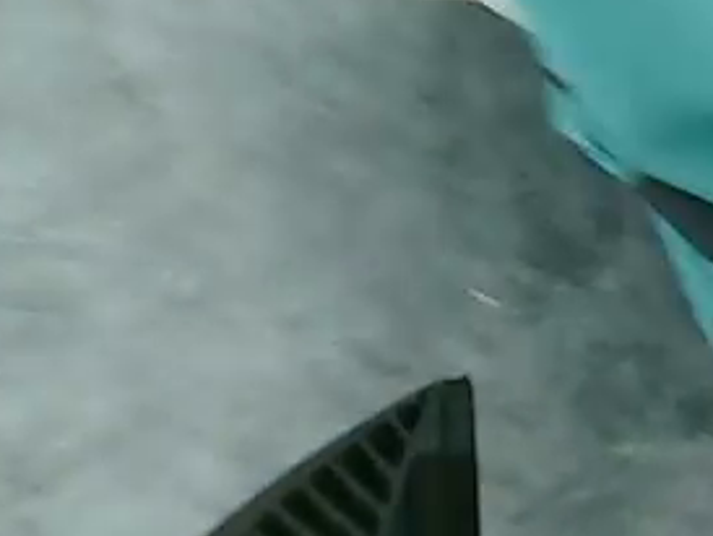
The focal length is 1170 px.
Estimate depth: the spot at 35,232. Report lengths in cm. about 22.6 cm
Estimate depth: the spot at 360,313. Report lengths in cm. about 21.0 cm
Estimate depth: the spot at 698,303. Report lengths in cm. about 18.3 cm
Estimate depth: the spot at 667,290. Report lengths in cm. about 19.8 cm
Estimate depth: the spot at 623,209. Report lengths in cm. about 20.1 cm
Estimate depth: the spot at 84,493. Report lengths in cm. about 21.8 cm
